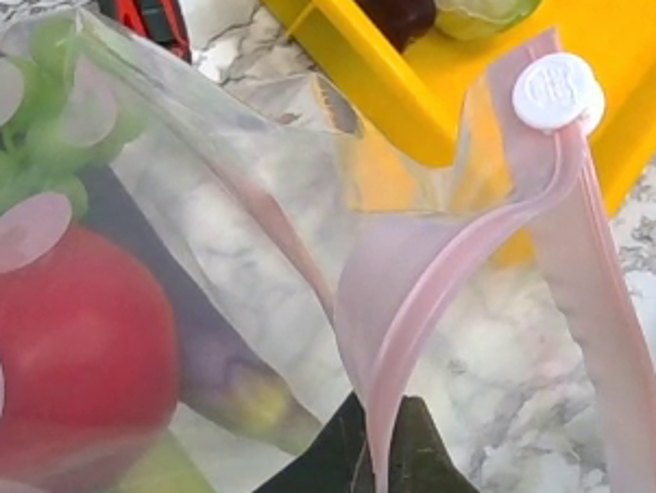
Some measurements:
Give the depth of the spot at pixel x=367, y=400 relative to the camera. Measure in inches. The spot at pixel x=367, y=400 sits about 5.1 in away.
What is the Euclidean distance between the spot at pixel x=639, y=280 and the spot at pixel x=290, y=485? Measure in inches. Estimated: 20.6 in.
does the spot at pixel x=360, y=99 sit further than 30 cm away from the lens yep
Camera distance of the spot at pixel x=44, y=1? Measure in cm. 43.3 cm.
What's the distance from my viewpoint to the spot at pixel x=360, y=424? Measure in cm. Depth: 12.2 cm.
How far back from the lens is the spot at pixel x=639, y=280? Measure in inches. The camera is 22.5 in from the spot at pixel x=639, y=280.
